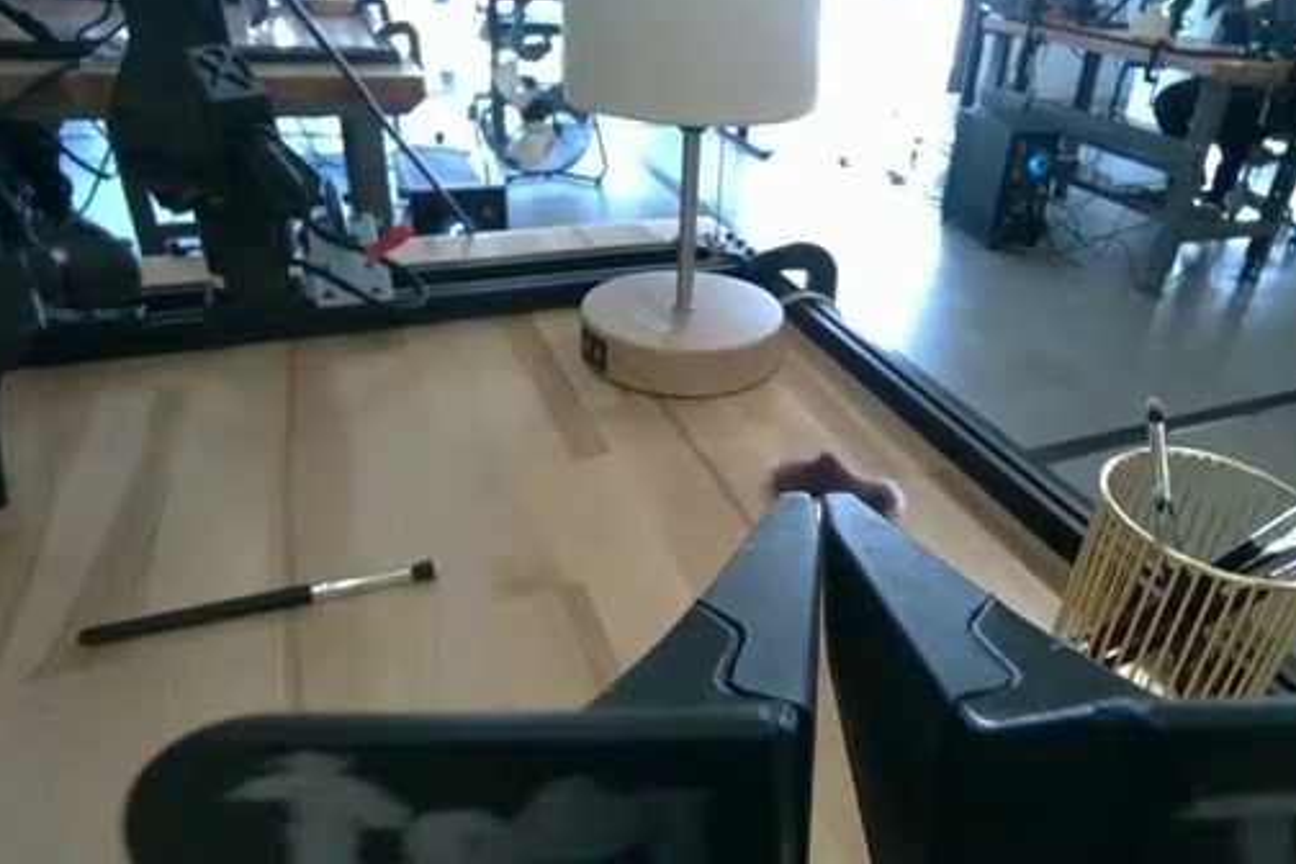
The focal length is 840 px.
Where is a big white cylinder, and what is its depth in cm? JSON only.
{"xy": [693, 11], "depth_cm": 42.9}
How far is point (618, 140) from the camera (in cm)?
447.2
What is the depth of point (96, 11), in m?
1.60
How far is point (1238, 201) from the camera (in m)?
3.30
